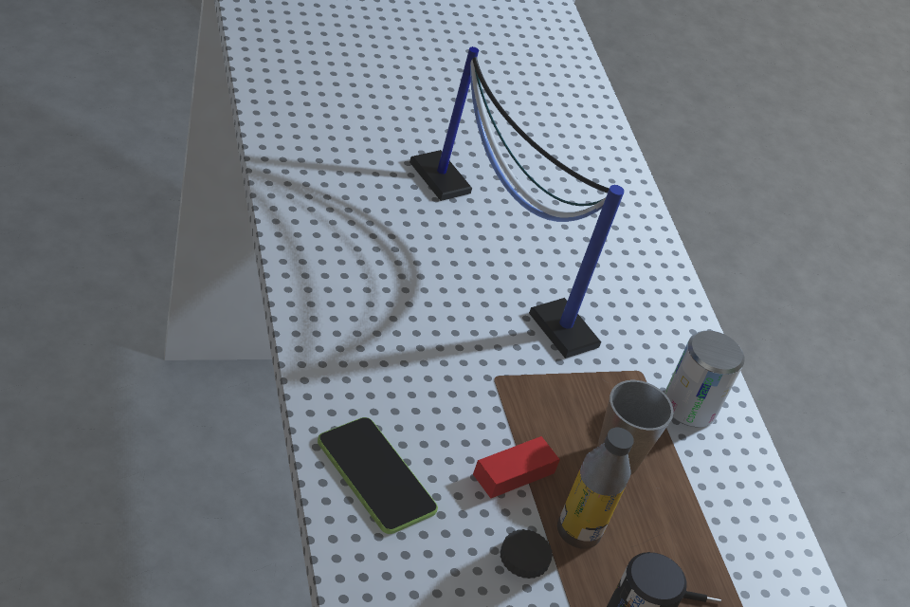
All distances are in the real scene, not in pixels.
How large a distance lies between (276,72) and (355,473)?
2.556 feet

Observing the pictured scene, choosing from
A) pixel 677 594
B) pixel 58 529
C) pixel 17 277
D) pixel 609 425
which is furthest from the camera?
pixel 17 277

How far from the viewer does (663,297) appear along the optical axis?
203.0 cm

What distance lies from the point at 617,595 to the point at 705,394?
1.197 feet

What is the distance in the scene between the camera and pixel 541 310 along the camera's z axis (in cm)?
193.5

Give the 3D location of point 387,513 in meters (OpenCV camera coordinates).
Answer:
(-0.077, 0.239, 1.650)

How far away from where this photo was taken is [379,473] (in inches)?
66.47

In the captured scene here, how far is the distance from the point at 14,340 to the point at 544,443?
1.578 metres

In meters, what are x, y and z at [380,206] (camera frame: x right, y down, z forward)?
(-0.105, -0.137, 2.040)

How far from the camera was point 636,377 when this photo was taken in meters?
1.904

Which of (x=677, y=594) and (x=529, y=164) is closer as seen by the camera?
(x=677, y=594)

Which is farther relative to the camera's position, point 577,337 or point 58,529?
point 58,529

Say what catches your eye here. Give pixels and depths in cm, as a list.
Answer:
- can (704,377): 179.7 cm
- block (516,467): 171.2 cm

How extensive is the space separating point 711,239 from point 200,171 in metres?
1.515

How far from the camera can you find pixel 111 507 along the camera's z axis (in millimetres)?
2722

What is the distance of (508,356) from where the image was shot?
6.177 ft

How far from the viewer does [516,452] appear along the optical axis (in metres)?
1.728

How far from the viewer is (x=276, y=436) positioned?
292.8cm
